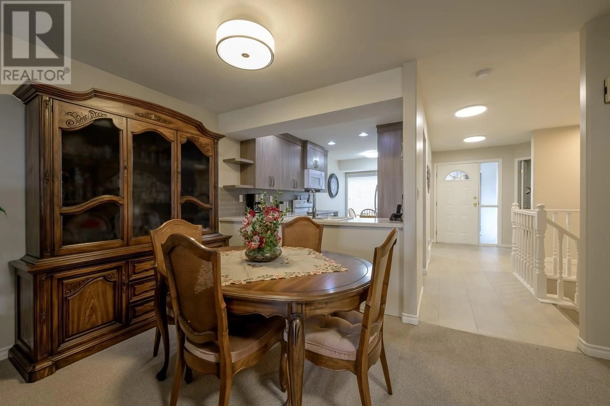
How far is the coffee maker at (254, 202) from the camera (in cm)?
405.5
